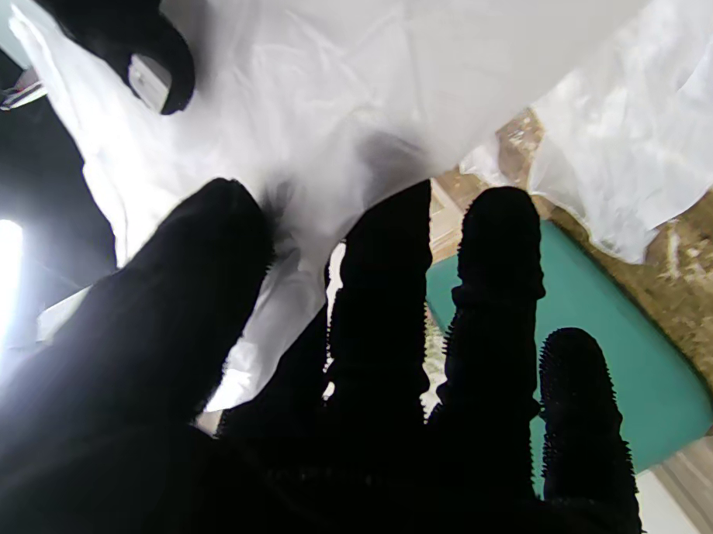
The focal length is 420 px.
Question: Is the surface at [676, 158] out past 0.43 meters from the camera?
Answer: no

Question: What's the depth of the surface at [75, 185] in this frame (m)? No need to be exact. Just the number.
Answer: 2.89

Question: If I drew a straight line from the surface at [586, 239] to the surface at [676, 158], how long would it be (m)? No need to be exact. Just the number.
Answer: 0.15

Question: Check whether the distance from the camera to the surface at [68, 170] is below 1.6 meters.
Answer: no

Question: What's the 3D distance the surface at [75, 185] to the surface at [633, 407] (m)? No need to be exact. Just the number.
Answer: 3.43

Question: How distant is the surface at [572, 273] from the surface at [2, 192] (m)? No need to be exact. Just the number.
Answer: 3.16

